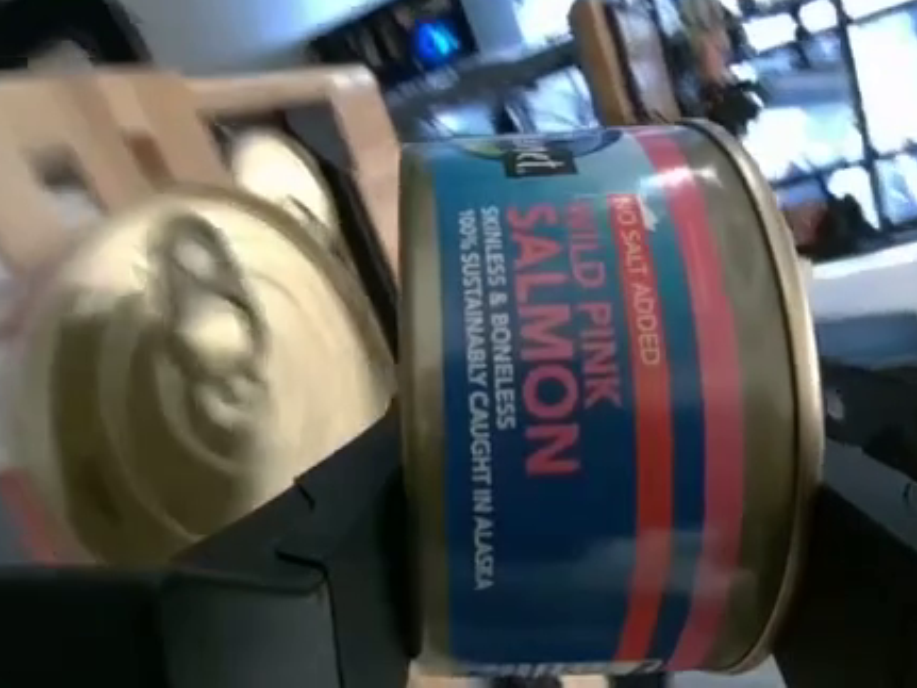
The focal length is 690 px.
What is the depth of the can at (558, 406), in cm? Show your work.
True span ≈ 4.5 cm
Edge pixels: (402, 417), (818, 390)
Span in the image = √((818 − 402)² + (417 − 390)²) = 417 px
Distance = focal length × true span ÷ span in the image = 690 × 4.5 ÷ 417 = 7.4 cm
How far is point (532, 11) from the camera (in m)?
3.200
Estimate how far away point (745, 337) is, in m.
0.074
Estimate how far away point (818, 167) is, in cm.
354.9
